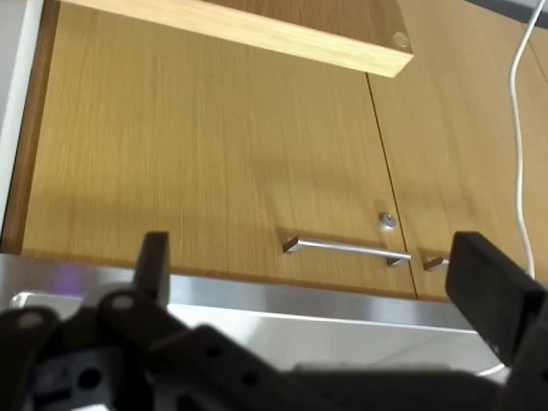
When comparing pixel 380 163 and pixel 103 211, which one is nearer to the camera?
pixel 103 211

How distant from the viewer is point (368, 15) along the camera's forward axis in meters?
0.28

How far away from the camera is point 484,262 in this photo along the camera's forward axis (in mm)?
148

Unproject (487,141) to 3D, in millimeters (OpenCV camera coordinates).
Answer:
(365, -112, 950)

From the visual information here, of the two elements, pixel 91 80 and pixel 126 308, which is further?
pixel 91 80

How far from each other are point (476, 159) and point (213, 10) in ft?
2.53

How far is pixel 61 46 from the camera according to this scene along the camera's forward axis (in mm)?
640

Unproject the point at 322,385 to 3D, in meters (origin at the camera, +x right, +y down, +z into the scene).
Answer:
(0.008, 0.032, 0.094)

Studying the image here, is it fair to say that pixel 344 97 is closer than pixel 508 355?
No

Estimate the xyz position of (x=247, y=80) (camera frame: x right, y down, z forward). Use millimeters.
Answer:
(-39, -185, 762)

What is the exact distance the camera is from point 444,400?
93mm

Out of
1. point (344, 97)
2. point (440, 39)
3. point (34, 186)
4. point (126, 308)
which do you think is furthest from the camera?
point (440, 39)

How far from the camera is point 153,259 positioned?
13.4cm

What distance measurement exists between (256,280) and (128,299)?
0.51 m

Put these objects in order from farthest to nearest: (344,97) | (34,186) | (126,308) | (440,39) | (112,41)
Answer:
(440,39) → (344,97) → (112,41) → (34,186) → (126,308)

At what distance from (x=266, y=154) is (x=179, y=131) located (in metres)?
0.13

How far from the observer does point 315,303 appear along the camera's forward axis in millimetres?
617

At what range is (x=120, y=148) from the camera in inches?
24.04

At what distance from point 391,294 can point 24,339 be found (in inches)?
24.99

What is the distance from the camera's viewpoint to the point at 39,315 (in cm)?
10.3

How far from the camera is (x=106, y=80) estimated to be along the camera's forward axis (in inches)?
25.53

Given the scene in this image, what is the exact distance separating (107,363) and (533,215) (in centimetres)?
91.7
